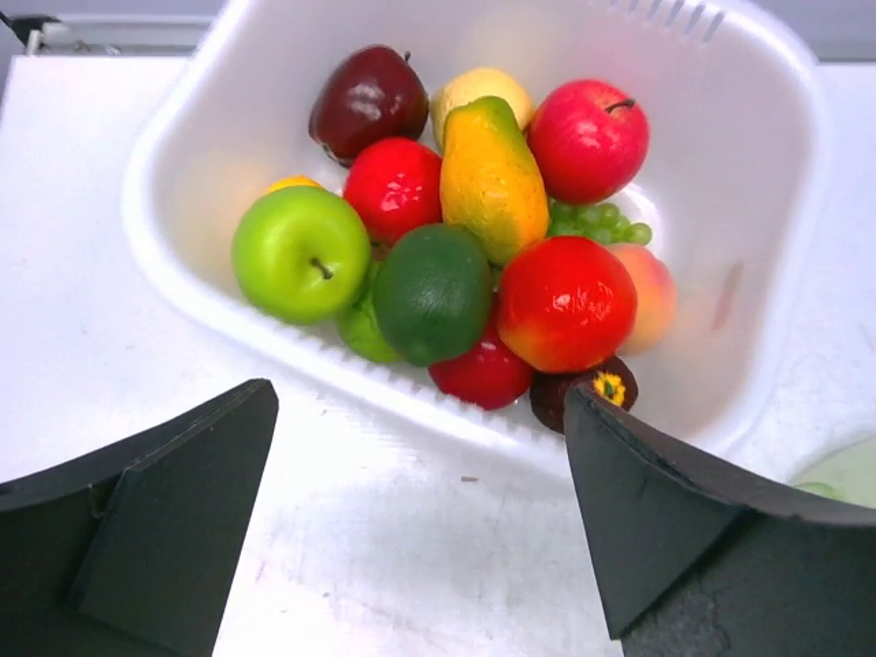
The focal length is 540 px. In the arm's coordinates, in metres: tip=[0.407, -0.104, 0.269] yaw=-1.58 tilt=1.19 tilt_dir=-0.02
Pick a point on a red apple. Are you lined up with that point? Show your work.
Red apple: at (587, 138)
Spot straight below the gripper: (422, 463)
Error right in the image ≈ 0.102 m
Error up in the image ≈ 0.195 m
Image right, in the arm's axes = (cos(yaw), sin(yaw)) = (cos(-1.58), sin(-1.58)) = (-0.009, -1.000)
Image up, in the arm's axes = (-sin(yaw), cos(yaw)) = (1.000, -0.009)
Move = error right · image right + error up · image up = 0.102 · (-0.009, -1.000) + 0.195 · (1.000, -0.009) = (0.194, -0.104) m
New position = tip + move = (0.407, -0.104) + (0.194, -0.104) = (0.601, -0.208) m
Distance to move = √(0.194² + (-0.104)²) = 0.220 m
Lined up (within 0.02 m)? 0.220 ≥ 0.02, so no
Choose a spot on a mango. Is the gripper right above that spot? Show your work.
Mango: at (489, 175)
Spot straight below the gripper: (422, 463)
Error right in the image ≈ 0.038 m
Error up in the image ≈ 0.156 m
Image right, in the arm's axes = (cos(yaw), sin(yaw)) = (cos(-1.58), sin(-1.58)) = (-0.009, -1.000)
Image up, in the arm's axes = (-sin(yaw), cos(yaw)) = (1.000, -0.009)
Move = error right · image right + error up · image up = 0.038 · (-0.009, -1.000) + 0.156 · (1.000, -0.009) = (0.156, -0.039) m
New position = tip + move = (0.407, -0.104) + (0.156, -0.039) = (0.563, -0.143) m
Distance to move = √(0.156² + (-0.039)²) = 0.161 m
Lined up (within 0.02 m)? 0.161 ≥ 0.02, so no
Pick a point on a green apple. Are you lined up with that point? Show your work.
Green apple: at (299, 253)
Spot straight below the gripper: (422, 463)
Error right in the image ≈ -0.068 m
Error up in the image ≈ 0.101 m
Image right, in the arm's axes = (cos(yaw), sin(yaw)) = (cos(-1.58), sin(-1.58)) = (-0.009, -1.000)
Image up, in the arm's axes = (-sin(yaw), cos(yaw)) = (1.000, -0.009)
Move = error right · image right + error up · image up = -0.068 · (-0.009, -1.000) + 0.101 · (1.000, -0.009) = (0.102, 0.067) m
New position = tip + move = (0.407, -0.104) + (0.102, 0.067) = (0.509, -0.037) m
Distance to move = √(0.102² + 0.067²) = 0.122 m
Lined up (within 0.02 m)? 0.122 ≥ 0.02, so no
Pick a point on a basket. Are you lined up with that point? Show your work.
Basket: at (767, 164)
Spot straight below the gripper: (422, 463)
Error right in the image ≈ 0.201 m
Error up in the image ≈ 0.164 m
Image right, in the arm's axes = (cos(yaw), sin(yaw)) = (cos(-1.58), sin(-1.58)) = (-0.009, -1.000)
Image up, in the arm's axes = (-sin(yaw), cos(yaw)) = (1.000, -0.009)
Move = error right · image right + error up · image up = 0.201 · (-0.009, -1.000) + 0.164 · (1.000, -0.009) = (0.162, -0.202) m
New position = tip + move = (0.407, -0.104) + (0.162, -0.202) = (0.569, -0.306) m
Distance to move = √(0.162² + (-0.202)²) = 0.259 m
Lined up (within 0.02 m)? 0.259 ≥ 0.02, so no
